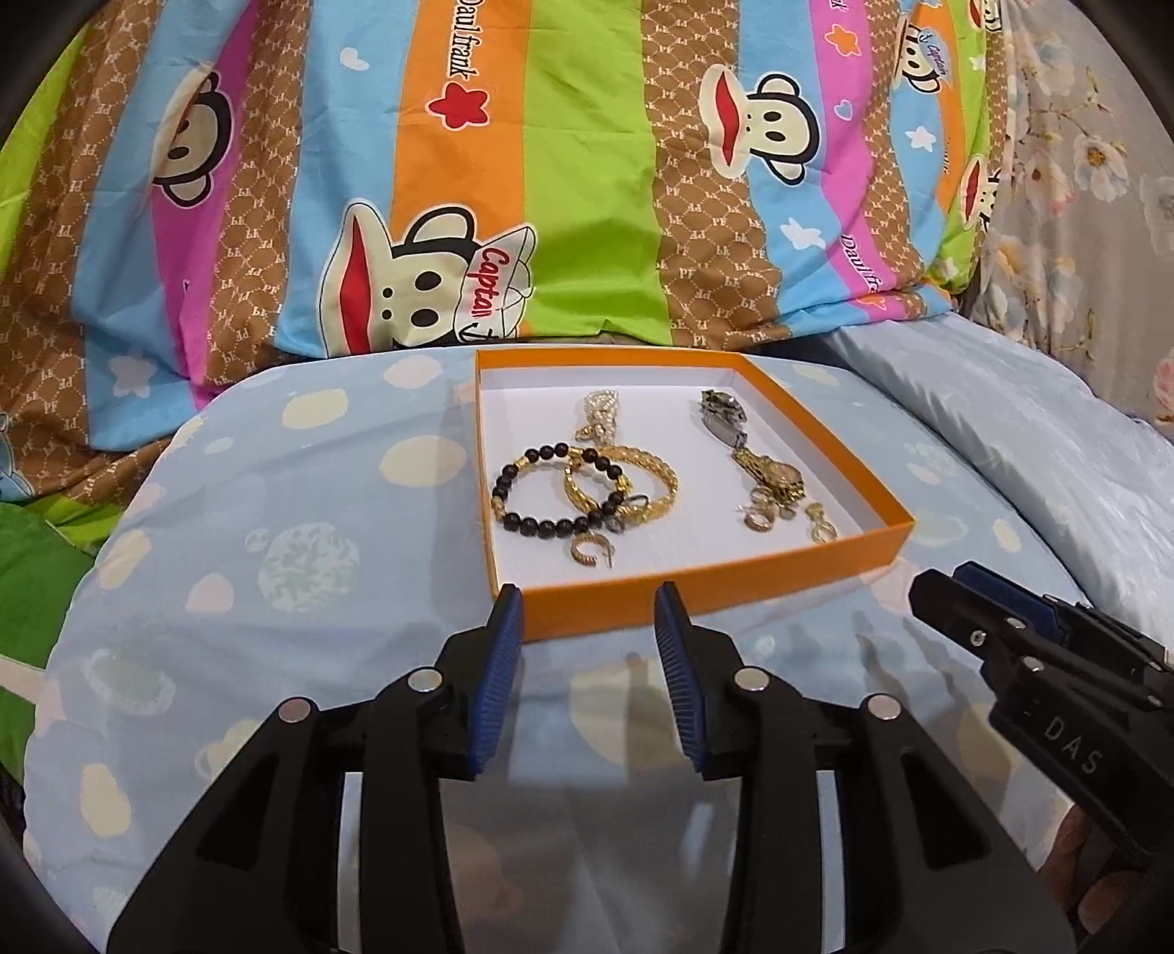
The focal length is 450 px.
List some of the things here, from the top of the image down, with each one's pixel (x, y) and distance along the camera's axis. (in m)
1. gold bracelet: [635, 510], 0.216 m
2. gold ring: [758, 519], 0.227 m
3. orange and white box: [848, 524], 0.227 m
4. black bead bracelet: [527, 527], 0.200 m

